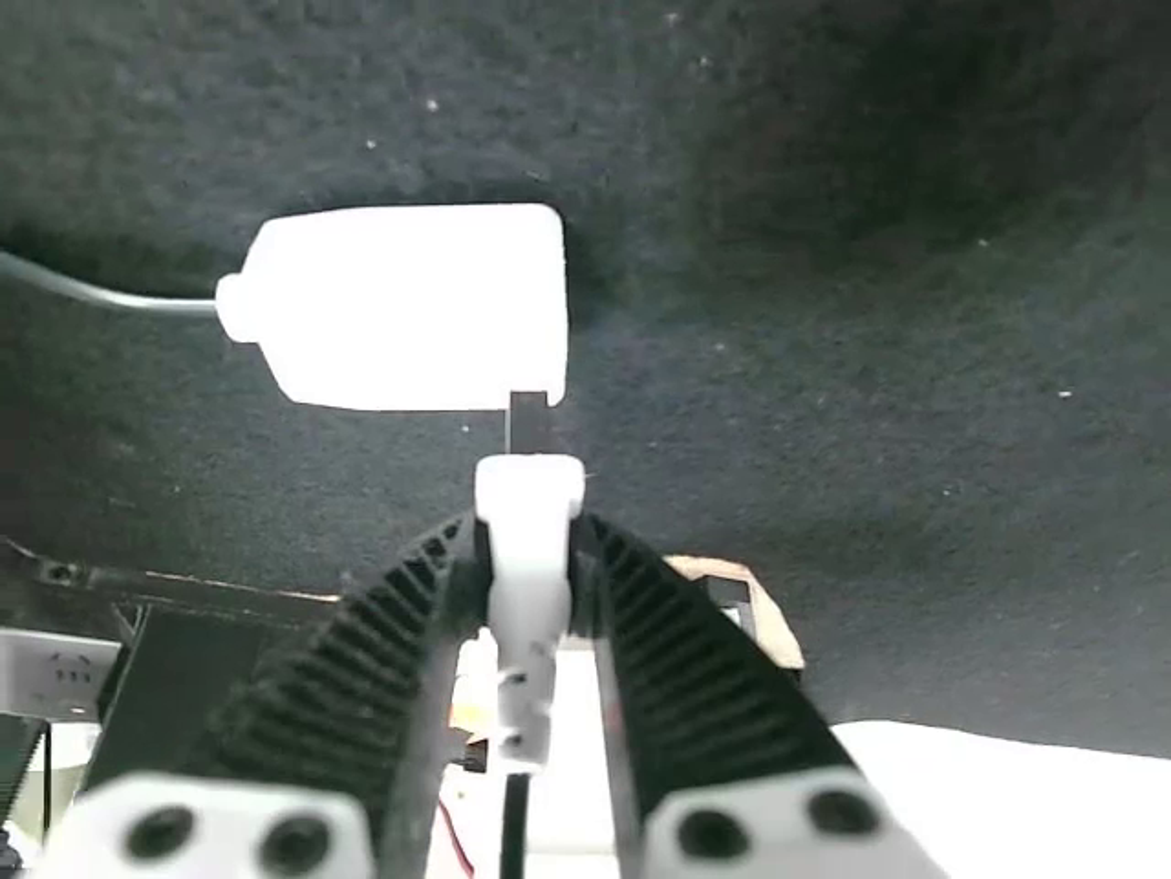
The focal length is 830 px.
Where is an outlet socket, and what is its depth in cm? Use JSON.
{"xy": [412, 306], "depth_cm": 12.6}
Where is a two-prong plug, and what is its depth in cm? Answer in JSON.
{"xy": [529, 504], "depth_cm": 12.1}
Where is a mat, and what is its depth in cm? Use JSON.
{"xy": [879, 275], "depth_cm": 14.0}
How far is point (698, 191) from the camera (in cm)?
12.8
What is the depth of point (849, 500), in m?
0.192
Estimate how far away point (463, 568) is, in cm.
11.8
